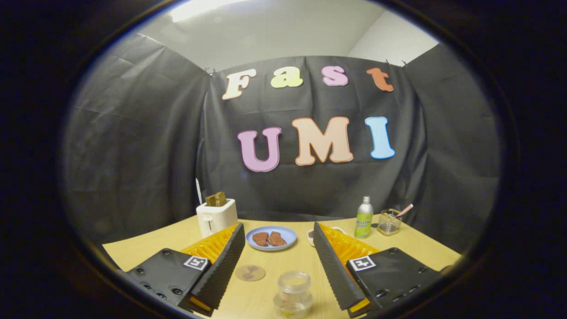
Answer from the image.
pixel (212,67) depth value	1213 mm
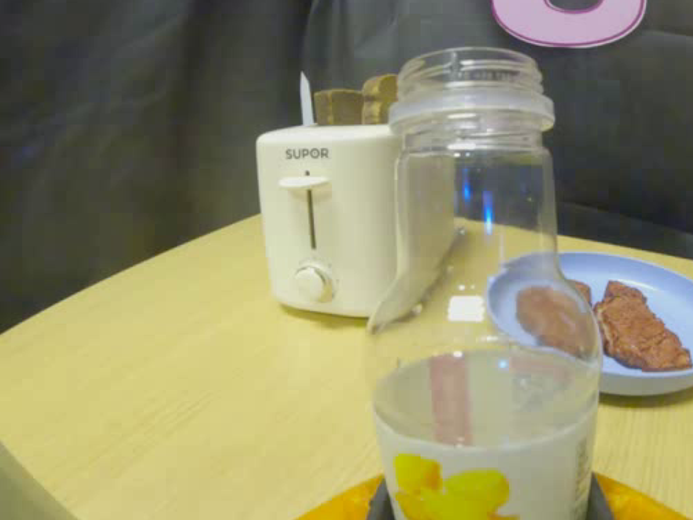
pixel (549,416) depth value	84 mm
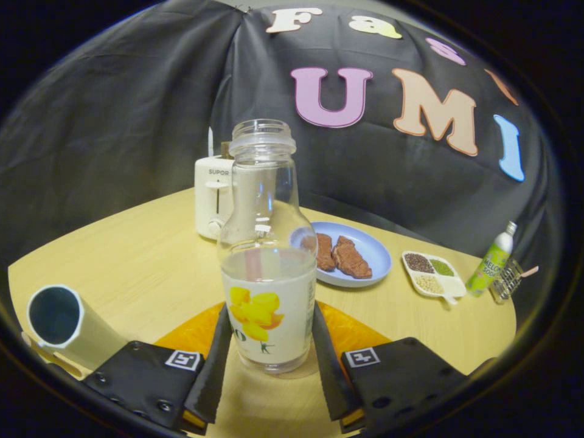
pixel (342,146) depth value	644 mm
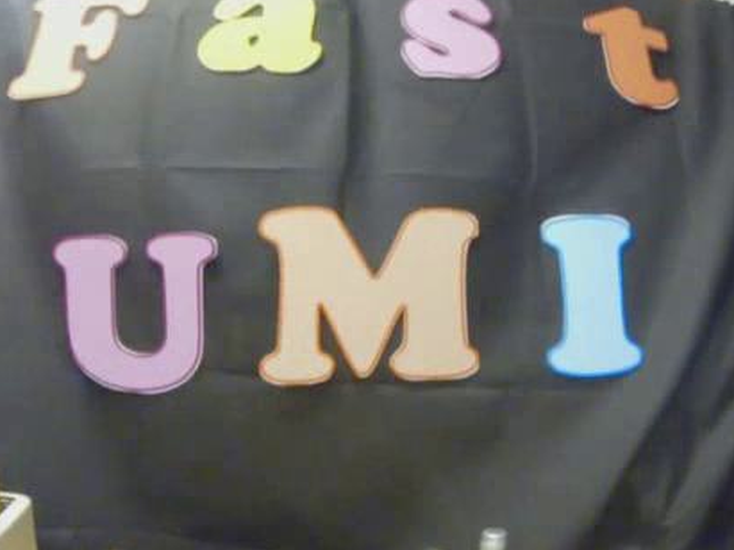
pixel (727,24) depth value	896 mm
